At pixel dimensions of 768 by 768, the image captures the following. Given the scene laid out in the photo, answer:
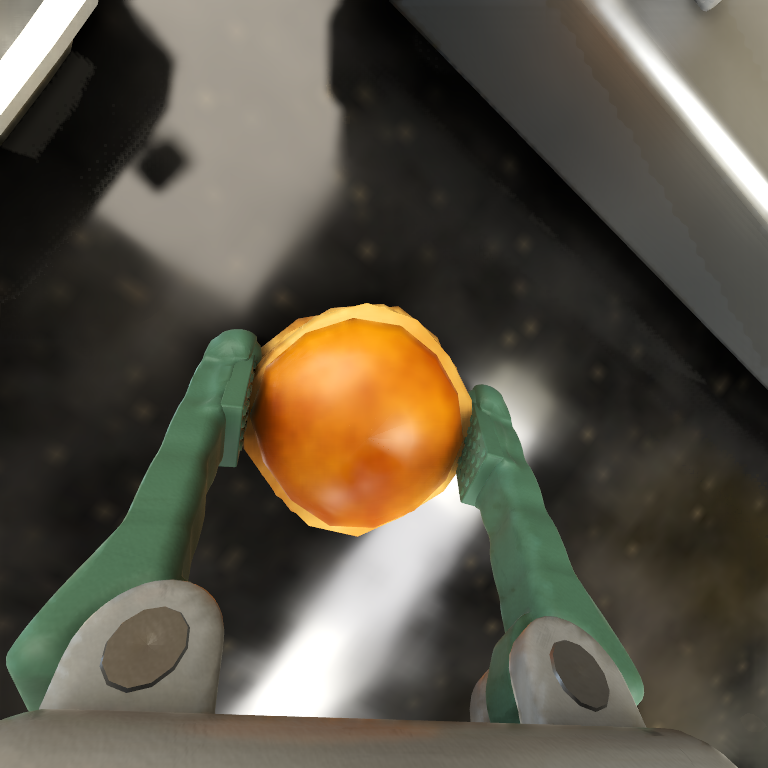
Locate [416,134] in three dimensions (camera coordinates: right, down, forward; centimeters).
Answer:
(1.2, -9.4, 13.5)

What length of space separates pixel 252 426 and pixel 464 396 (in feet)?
0.235

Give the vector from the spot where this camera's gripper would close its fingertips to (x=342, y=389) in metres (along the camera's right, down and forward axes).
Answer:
(-0.004, -0.002, -0.031)

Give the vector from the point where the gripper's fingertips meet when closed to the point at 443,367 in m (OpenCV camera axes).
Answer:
(0.028, -0.009, -0.014)

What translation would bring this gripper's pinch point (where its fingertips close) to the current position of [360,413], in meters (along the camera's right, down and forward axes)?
(0.001, 0.005, -0.031)

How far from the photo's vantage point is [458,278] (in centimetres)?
14.4

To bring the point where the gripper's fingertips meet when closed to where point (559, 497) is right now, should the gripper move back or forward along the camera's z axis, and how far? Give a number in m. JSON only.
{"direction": "forward", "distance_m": 0.029}

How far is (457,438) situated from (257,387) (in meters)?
0.066

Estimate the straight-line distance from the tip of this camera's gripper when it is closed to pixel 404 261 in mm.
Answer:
54

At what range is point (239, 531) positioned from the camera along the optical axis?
5.55 inches

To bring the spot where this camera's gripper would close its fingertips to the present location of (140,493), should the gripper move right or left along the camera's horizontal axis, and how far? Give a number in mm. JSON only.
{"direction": "left", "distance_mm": 37}

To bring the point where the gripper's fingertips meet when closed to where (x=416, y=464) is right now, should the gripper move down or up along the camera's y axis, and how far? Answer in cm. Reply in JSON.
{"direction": "down", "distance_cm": 2.1}

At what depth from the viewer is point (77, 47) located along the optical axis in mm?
115

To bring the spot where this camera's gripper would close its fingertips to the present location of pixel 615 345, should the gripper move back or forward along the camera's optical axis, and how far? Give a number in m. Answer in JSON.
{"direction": "forward", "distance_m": 0.025}

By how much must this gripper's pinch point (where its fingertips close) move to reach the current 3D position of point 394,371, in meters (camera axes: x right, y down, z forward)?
(0.011, -0.008, -0.028)

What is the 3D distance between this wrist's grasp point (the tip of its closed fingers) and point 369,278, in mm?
45

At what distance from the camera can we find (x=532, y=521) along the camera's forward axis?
8.8cm

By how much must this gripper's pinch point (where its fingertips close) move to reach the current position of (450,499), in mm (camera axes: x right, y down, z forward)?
(37, 46, 19)

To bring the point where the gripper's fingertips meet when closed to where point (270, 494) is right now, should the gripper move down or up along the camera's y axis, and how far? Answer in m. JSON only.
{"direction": "down", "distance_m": 0.040}

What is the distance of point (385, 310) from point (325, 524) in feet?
0.247
